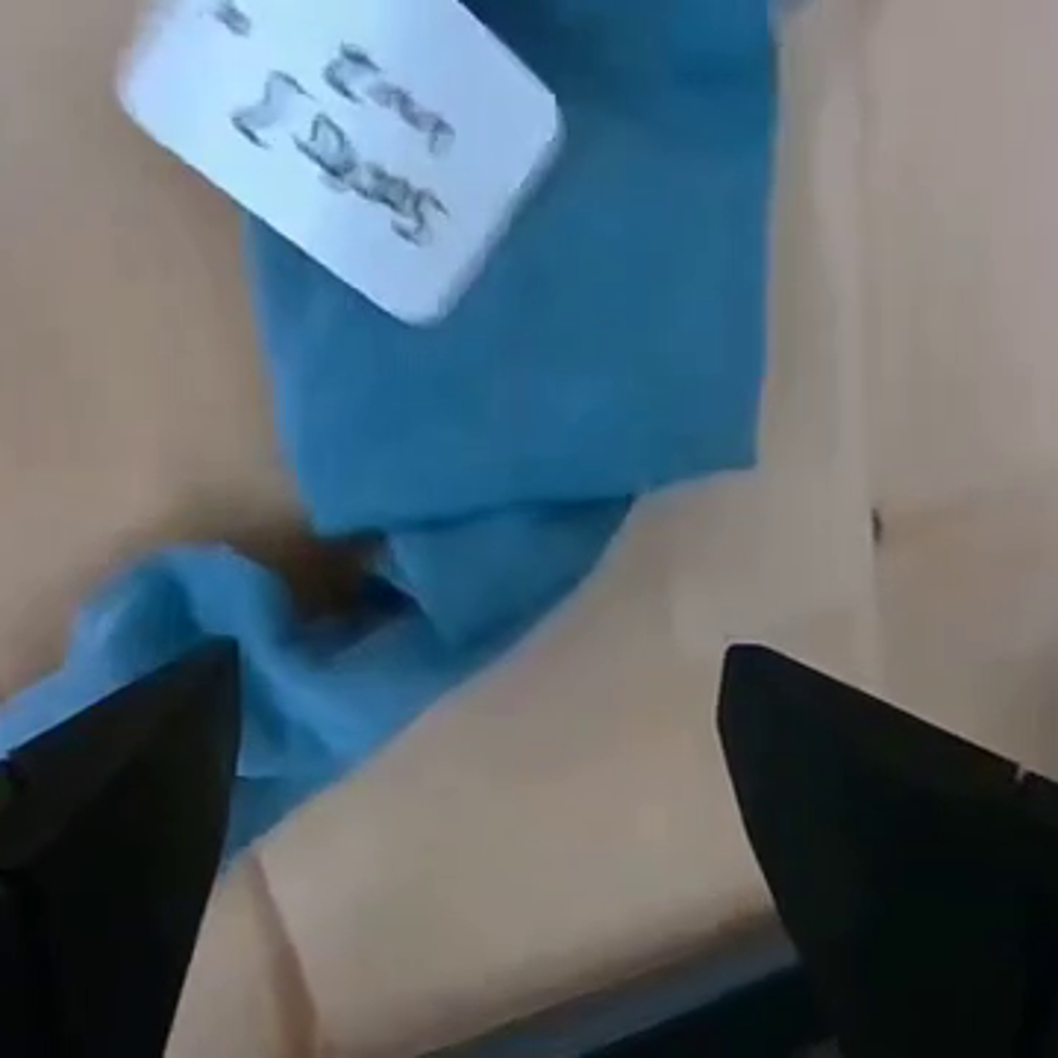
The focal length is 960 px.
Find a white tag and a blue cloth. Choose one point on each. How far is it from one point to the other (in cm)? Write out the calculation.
White tag: at (354, 113), depth ≈ 12.8 cm
Blue cloth: at (486, 427), depth ≈ 14.7 cm
Gap in the image plane ≈ 4.5 cm
Depth gap = 14.7 - 12.8 = 1.9 cm
Total distance = √(gap in the image plane² + depth gap²) = √(4.5² + 1.9²) = 4.9 cm
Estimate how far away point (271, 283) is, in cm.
13.8
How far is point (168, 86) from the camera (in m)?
0.12
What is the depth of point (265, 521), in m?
0.17
